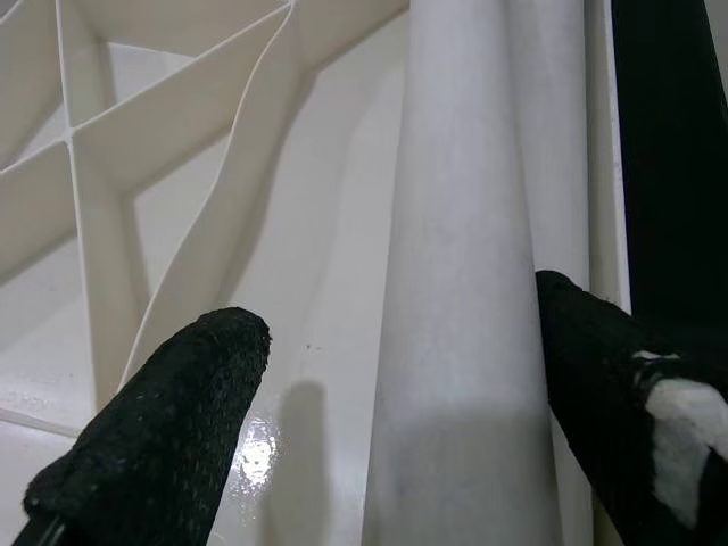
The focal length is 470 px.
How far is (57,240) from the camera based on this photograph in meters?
0.17

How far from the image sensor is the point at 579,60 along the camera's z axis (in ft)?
0.53

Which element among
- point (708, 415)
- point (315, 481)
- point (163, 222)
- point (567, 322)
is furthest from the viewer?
point (163, 222)

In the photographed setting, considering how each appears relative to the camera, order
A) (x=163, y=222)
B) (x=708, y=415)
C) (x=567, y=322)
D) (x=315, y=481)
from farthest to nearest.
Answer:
1. (x=163, y=222)
2. (x=315, y=481)
3. (x=567, y=322)
4. (x=708, y=415)

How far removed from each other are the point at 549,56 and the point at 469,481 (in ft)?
0.49

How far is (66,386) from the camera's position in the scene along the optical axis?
0.483ft

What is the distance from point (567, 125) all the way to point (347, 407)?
4.54 inches

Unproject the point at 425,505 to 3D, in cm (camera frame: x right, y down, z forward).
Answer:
(0.9, 3.7, 7.3)

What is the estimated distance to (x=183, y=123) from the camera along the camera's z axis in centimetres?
17.1

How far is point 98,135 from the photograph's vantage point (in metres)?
0.16

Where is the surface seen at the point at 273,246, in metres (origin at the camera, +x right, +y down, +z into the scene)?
(-0.035, -0.009, 0.168)

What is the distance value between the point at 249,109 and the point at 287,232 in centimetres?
4.6

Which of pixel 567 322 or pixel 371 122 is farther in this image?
pixel 371 122

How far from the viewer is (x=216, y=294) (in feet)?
0.51

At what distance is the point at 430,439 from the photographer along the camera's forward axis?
77 mm

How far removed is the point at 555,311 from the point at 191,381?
0.06 m

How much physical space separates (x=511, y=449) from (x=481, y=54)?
95 millimetres

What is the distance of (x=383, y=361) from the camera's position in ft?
0.32

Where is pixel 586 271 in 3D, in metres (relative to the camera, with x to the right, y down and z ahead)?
(0.062, 0.000, 0.133)

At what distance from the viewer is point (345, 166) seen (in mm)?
181

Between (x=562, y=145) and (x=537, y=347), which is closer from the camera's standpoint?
(x=537, y=347)

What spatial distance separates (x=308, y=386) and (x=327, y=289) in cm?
3.3

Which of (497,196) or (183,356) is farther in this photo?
(497,196)
